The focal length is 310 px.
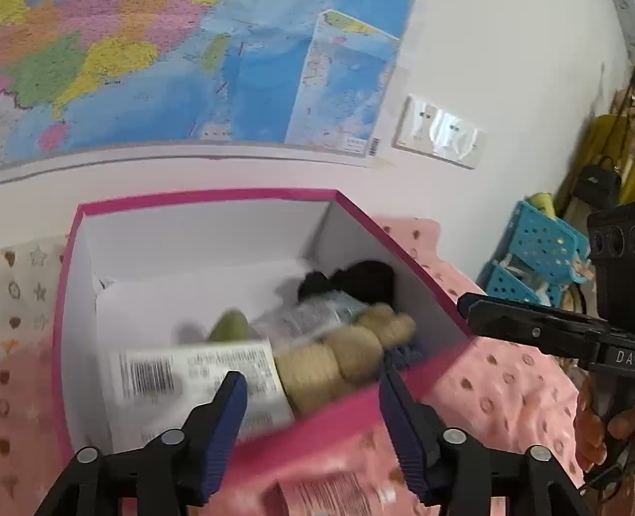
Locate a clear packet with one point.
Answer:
(307, 317)

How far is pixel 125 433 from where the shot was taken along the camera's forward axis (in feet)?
0.392

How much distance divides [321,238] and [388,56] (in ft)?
0.908

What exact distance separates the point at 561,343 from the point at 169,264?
35.2 centimetres

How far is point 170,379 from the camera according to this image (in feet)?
0.504

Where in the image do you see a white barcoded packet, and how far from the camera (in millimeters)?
(192, 377), 163 millimeters

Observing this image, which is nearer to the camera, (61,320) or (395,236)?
(61,320)

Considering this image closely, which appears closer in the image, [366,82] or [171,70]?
[171,70]

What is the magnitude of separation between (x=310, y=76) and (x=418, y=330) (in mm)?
310

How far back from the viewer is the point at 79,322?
17.6cm

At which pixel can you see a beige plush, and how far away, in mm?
[336, 357], 214 mm

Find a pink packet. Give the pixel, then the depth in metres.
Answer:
(332, 501), 0.163 metres

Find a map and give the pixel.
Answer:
[162,48]

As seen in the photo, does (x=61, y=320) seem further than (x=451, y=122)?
No

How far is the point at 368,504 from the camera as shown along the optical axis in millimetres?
164

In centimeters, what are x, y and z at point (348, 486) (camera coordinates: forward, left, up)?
(18.1, -2.4, -16.9)

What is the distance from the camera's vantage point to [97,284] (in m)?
0.265

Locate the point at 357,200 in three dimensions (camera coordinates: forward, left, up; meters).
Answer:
(0.480, -0.063, 0.092)

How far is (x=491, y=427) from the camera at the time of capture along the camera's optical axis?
0.257 m

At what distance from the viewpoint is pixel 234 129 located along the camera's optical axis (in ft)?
1.055

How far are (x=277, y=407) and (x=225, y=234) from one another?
0.210 meters

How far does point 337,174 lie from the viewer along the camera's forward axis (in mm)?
435
